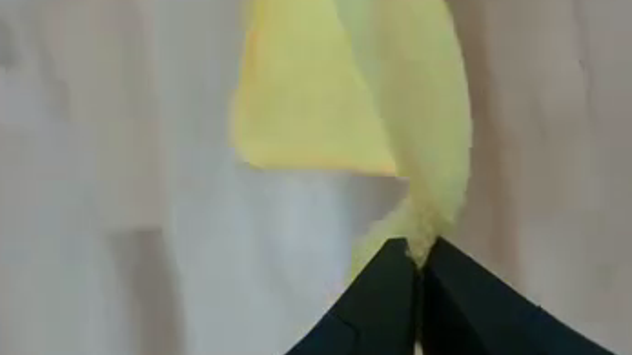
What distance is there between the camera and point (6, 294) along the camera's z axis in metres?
0.333

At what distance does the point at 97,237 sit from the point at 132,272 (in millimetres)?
27

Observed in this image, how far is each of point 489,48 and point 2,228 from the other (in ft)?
0.909

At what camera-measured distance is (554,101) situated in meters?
0.281

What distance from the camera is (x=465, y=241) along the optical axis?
288 millimetres

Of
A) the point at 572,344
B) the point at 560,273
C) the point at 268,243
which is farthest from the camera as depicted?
the point at 268,243

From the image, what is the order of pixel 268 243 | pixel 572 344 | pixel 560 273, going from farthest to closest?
1. pixel 268 243
2. pixel 560 273
3. pixel 572 344

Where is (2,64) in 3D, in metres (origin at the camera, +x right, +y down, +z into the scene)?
(-0.173, -0.063, 0.337)

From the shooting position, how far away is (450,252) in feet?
0.316

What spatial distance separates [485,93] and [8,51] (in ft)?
0.856

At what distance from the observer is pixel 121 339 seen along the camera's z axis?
32.0 centimetres

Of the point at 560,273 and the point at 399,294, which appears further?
the point at 560,273

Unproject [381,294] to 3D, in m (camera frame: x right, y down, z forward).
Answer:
(0.009, 0.016, 0.080)

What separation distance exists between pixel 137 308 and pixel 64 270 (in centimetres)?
4.6

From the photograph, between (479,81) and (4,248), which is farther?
(4,248)

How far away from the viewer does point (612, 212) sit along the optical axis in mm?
275

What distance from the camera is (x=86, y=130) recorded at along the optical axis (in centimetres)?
32.6

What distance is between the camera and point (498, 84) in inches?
11.26

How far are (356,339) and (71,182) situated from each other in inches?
11.57

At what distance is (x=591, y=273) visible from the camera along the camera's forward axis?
0.907 ft

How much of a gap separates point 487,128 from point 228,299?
6.21 inches

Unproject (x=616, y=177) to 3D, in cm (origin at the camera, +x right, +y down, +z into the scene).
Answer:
(14.5, 0.0, 27.5)

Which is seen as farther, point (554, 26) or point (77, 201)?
point (77, 201)
